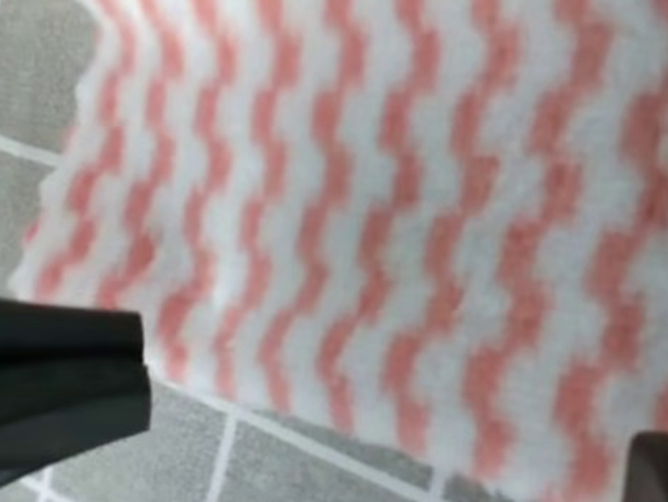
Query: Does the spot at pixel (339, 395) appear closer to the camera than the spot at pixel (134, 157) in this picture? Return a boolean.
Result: True
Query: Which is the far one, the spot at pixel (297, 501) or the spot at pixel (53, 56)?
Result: The spot at pixel (53, 56)
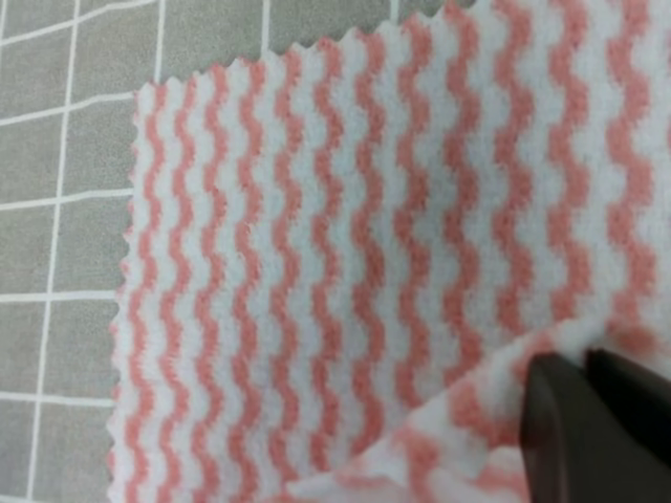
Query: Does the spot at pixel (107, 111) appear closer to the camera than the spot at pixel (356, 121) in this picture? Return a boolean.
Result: False
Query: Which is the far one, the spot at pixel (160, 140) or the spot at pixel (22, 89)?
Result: The spot at pixel (22, 89)
